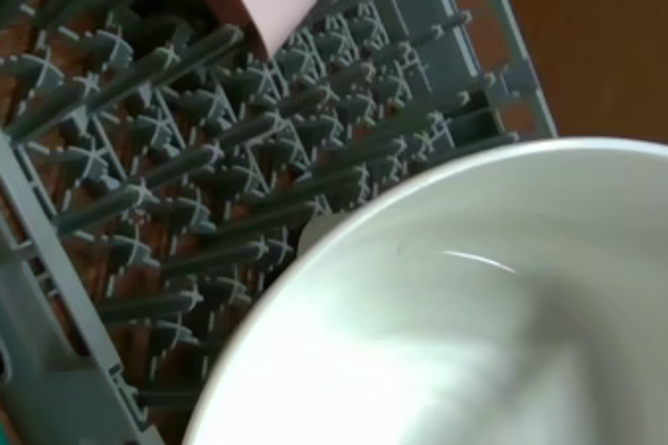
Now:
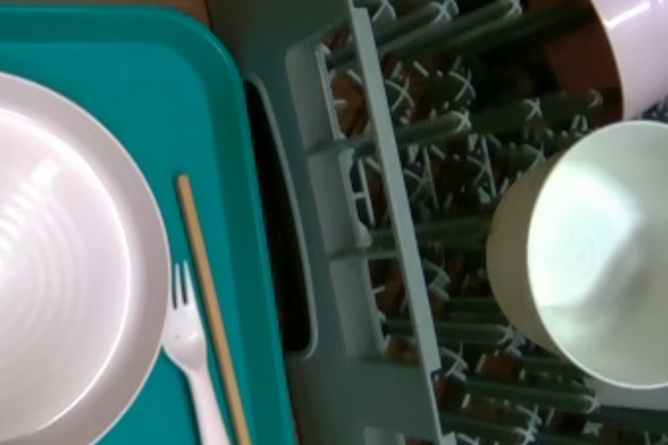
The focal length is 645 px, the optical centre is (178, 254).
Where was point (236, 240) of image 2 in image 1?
out of view
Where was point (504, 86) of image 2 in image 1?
[166, 34]
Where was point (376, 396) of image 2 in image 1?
[75, 406]
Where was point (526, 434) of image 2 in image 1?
hidden
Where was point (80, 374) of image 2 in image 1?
out of view
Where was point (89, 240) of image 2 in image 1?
out of view
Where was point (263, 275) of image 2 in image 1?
out of view
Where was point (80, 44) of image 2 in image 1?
out of view
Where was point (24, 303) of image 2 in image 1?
out of view
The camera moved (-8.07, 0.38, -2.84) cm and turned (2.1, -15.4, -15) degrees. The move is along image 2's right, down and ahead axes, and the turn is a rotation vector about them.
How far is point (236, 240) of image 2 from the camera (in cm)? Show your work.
Same point in image 1: out of view, so can't triangulate
Depth by eye ≈ 34.8 cm
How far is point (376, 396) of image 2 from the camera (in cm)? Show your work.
Same point in image 1: (75, 406)
Lens distortion: small
Corrected for the turn = (75, 406) rotated by (-2.1, 15.4, 15) degrees = (209, 419)
Disparity in x = 209 - 376 = -167 px
Pixels from centre = 209 - 178 = 31 px
Depth = (focal length × move right - pixels from centre × move ahead) / disparity = (645 × (-8.07) - 31 × (-2.84)) / (-167) = (-5205.15 - (-88.04)) / (-167) = -5117.11 / (-167) = 30.6 cm
